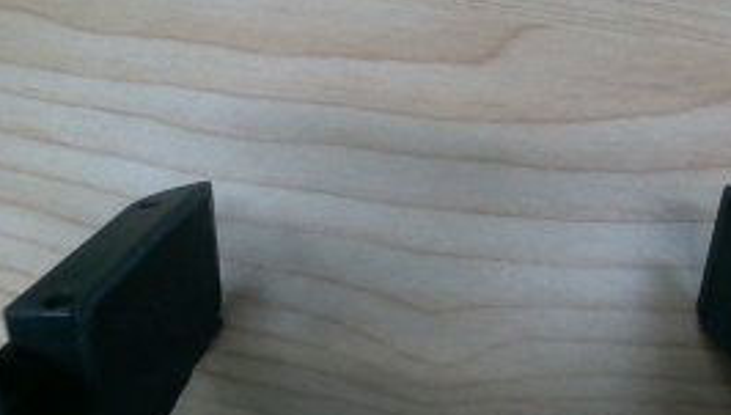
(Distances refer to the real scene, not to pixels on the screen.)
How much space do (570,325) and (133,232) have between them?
0.224ft

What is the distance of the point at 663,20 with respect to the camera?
0.125m

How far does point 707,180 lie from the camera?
0.353 feet

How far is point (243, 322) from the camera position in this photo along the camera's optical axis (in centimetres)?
10.2

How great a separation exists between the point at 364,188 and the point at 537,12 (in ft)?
0.187

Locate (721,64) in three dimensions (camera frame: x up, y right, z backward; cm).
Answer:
(3.0, 7.4, -11.9)

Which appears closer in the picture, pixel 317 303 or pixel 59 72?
pixel 317 303

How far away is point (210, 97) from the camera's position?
0.123 m

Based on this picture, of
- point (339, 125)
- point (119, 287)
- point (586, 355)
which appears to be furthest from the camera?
point (339, 125)

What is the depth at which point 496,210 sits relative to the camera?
10.8 centimetres

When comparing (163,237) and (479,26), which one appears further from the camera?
(479,26)

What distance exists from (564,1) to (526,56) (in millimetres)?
19

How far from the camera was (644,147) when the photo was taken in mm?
112

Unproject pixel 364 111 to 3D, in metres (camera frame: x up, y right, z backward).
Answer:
(0.019, 0.000, -0.119)

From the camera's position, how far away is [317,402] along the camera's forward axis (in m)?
0.095

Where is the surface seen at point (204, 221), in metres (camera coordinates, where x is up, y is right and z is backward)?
(-0.002, -0.023, -0.086)

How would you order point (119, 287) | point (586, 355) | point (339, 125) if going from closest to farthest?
point (119, 287) → point (586, 355) → point (339, 125)

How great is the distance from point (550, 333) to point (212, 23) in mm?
95

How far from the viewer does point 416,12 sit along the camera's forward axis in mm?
130

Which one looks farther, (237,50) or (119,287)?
(237,50)

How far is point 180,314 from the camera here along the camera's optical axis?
0.079m

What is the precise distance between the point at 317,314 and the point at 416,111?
0.045 m
